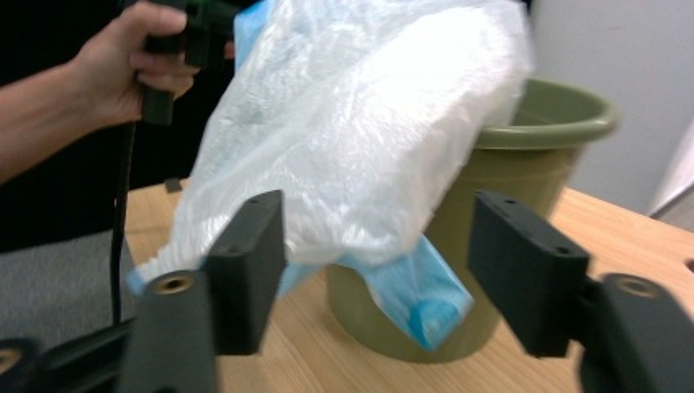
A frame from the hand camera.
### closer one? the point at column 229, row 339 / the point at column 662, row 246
The point at column 229, row 339.

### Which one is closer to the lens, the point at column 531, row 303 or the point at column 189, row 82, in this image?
The point at column 531, row 303.

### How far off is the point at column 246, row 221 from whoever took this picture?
82 mm.

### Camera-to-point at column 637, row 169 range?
1544 mm.

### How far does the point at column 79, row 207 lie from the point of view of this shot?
1123 mm.

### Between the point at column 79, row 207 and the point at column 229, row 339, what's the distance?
1336 mm.

